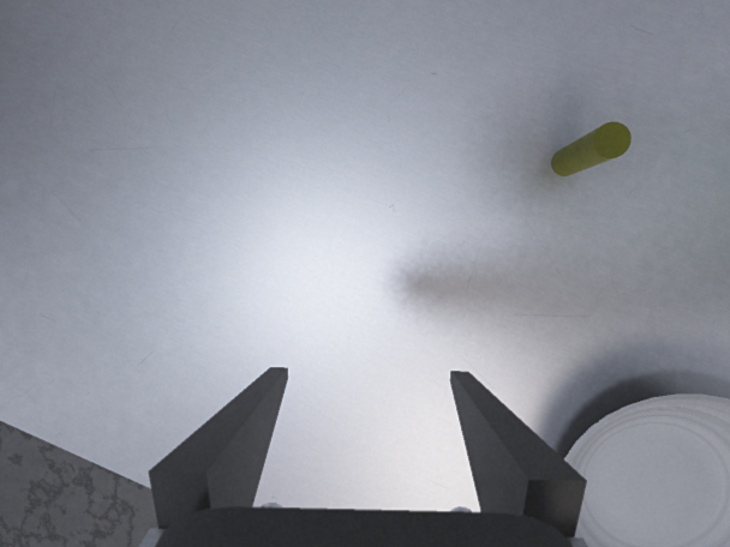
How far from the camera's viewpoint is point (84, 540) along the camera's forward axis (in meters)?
1.24

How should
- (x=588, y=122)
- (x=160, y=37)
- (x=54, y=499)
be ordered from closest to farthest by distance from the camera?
1. (x=588, y=122)
2. (x=160, y=37)
3. (x=54, y=499)

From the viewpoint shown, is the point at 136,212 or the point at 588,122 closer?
the point at 588,122

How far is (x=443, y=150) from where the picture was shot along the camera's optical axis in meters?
0.26

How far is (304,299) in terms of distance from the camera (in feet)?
0.94

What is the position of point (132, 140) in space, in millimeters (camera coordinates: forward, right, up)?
(290, -185, 106)

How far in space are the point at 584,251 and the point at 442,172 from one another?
11.7cm

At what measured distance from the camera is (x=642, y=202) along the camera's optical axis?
250 millimetres

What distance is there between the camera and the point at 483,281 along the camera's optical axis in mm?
269

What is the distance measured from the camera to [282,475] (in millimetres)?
304

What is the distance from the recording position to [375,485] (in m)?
0.29

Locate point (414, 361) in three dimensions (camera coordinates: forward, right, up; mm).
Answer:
(281, 39, -69)

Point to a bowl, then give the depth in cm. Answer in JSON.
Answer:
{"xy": [669, 480], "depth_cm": 26.3}

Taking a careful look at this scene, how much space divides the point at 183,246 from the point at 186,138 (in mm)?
85

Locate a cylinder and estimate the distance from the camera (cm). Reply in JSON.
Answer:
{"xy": [592, 149], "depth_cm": 19.9}

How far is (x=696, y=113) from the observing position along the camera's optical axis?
241 mm

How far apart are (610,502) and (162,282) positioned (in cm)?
38.8

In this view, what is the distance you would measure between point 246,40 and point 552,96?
22.7 cm

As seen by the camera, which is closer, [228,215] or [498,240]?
[498,240]
